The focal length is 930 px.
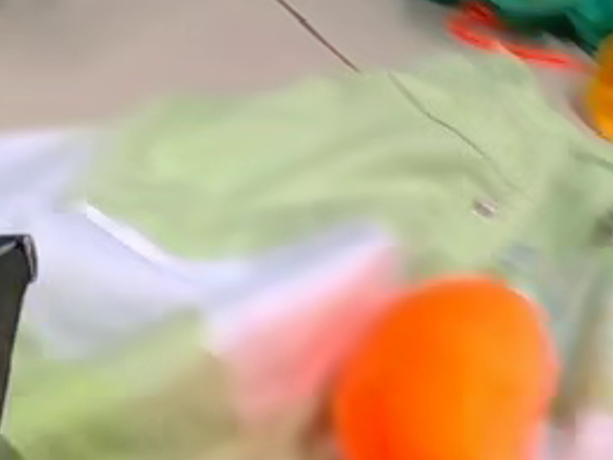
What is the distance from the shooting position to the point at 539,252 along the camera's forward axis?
0.380 m

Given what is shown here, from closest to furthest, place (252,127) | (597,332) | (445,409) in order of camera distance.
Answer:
(445,409)
(597,332)
(252,127)

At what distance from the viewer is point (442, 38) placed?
0.661 metres

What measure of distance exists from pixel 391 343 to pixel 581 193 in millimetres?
192

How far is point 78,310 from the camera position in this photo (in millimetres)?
299

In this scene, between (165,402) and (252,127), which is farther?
(252,127)

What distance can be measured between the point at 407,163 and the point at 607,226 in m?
0.087

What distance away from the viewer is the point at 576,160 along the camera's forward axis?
442 mm

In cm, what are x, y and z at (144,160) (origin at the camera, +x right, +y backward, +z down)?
(-6.8, -38.9, -2.9)

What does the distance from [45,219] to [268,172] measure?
0.320 ft

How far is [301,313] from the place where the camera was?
0.916 feet

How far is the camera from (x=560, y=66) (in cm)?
65.6

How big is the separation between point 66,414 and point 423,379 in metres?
0.092

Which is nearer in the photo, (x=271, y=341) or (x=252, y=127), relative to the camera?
(x=271, y=341)

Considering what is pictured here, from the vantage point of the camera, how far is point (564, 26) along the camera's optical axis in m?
0.704

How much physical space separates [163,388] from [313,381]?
0.061 m

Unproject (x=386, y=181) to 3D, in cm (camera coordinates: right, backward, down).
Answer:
(3.4, -40.0, -2.1)

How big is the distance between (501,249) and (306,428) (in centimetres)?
13.9

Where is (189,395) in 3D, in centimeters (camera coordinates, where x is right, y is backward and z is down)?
(-3.1, -24.7, 4.3)

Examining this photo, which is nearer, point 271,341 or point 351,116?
point 271,341

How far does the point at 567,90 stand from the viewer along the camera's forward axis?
0.620 meters

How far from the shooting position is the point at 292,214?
14.63 inches

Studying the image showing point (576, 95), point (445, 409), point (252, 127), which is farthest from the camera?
point (576, 95)
